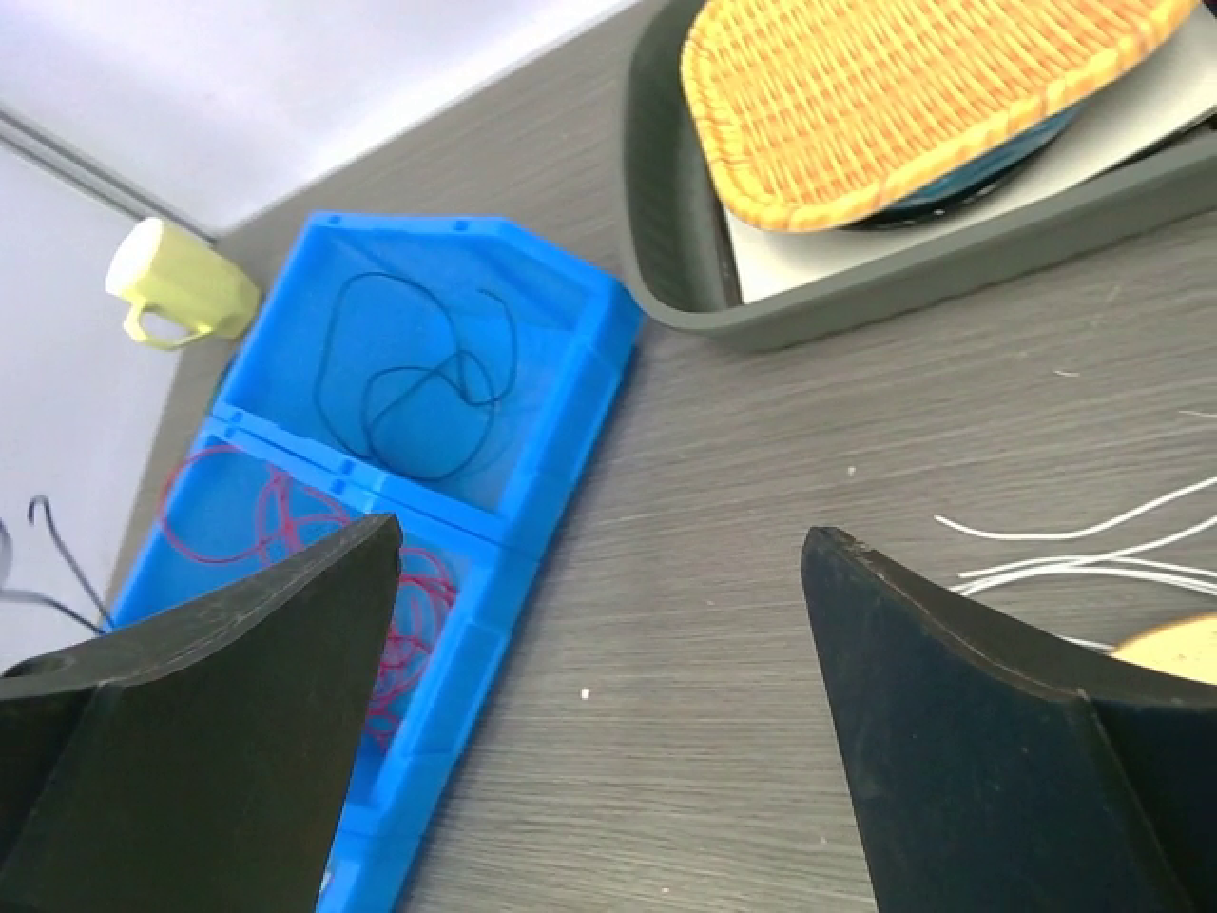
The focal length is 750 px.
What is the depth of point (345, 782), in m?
0.123
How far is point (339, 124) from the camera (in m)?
0.742
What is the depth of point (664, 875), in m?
0.325
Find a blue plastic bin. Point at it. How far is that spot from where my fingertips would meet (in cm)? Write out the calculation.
Where the fingertips would meet: pixel (597, 546), depth ~ 14.9 cm
Blue plastic bin: pixel (466, 347), depth ~ 52.7 cm
Ahead = object depth - fingertip depth = 52.7 - 14.9 = 37.8 cm
Right of the fingertips ~ -9.9 cm
Down from the fingertips ~ -9.5 cm
Total distance = sqrt(ahead**2 + right**2 + down**2) = sqrt(37.8**2 + (-9.9)**2 + (-9.5)**2) = 40.2 cm
